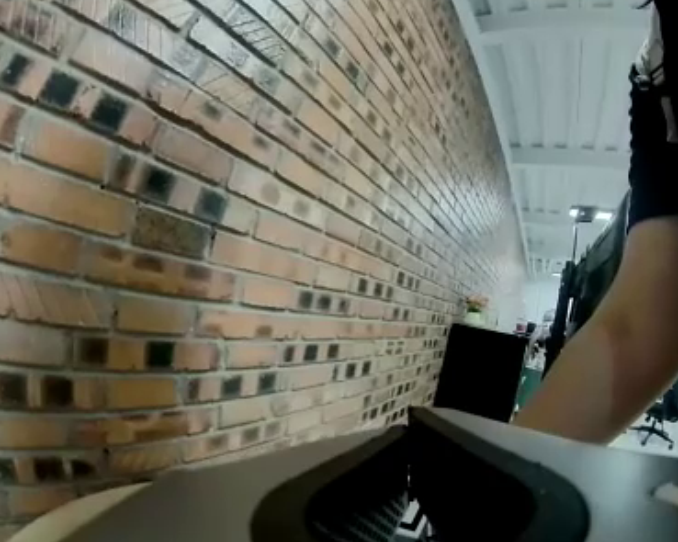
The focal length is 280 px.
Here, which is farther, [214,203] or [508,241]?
[508,241]

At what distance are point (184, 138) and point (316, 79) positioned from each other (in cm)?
31.2

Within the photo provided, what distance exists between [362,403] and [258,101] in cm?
86.8

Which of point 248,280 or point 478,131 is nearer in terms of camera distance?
point 248,280

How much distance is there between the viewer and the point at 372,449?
0.284ft

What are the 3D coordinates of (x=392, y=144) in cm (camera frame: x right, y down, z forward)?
(14.7, -38.2, 78.0)

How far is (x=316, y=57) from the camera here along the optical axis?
52.4cm

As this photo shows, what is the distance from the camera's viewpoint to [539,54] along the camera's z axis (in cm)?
131.2

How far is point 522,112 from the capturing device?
1911mm

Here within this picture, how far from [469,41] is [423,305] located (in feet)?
4.73

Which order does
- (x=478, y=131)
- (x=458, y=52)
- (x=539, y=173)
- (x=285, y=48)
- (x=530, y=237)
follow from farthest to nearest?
(x=530, y=237), (x=539, y=173), (x=478, y=131), (x=458, y=52), (x=285, y=48)

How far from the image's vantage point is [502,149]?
76.36 inches

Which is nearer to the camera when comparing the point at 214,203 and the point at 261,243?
the point at 214,203

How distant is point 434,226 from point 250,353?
875mm

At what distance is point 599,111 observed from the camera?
4.823ft

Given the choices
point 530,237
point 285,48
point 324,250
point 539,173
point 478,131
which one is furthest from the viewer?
point 530,237

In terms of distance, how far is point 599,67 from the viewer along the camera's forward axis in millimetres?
1131

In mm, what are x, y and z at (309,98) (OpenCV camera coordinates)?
(-74, -356, 537)

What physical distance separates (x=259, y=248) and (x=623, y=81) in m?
2.60

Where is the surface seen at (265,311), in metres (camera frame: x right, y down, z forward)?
(-0.144, 0.078, 0.548)

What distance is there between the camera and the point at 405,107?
801 mm

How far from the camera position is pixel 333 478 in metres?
0.07

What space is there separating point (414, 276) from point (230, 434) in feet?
2.58
